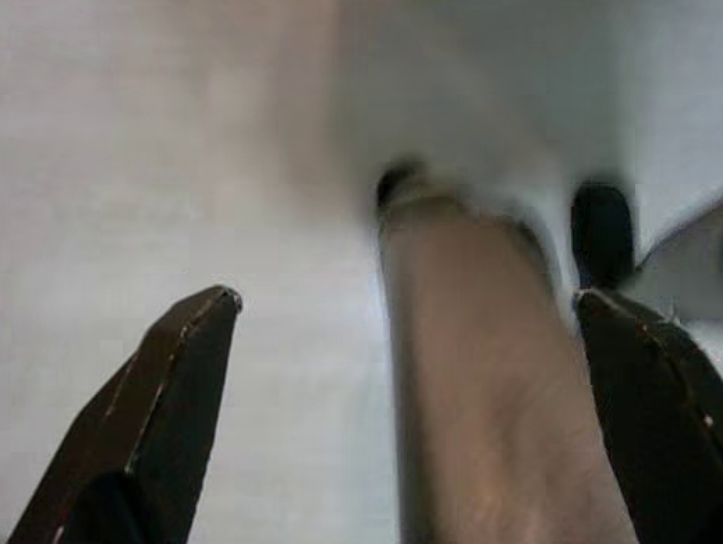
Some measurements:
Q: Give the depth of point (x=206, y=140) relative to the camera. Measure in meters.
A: approx. 0.608 m
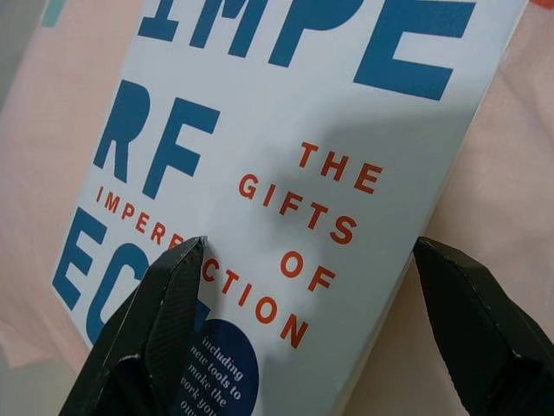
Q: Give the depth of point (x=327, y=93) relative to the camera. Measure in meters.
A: approx. 0.103 m
